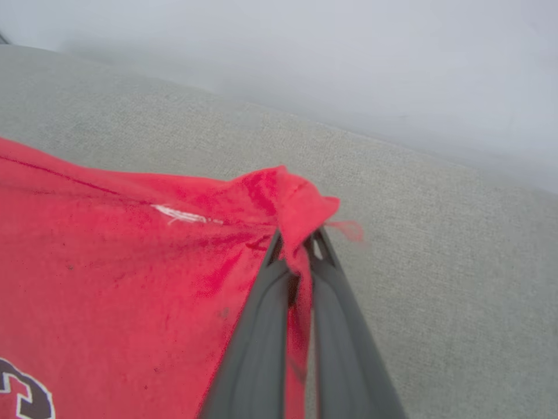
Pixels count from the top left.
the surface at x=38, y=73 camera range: 42.5 cm
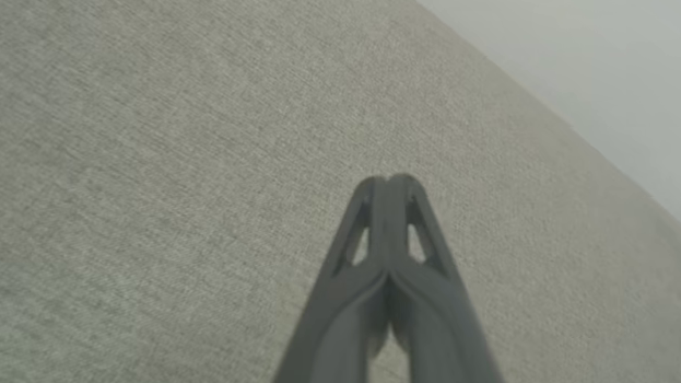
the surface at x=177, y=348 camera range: 18.4 cm
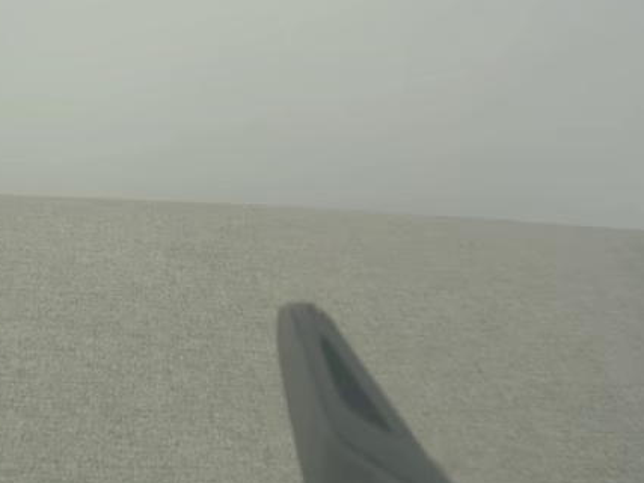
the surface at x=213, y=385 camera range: 31.8 cm
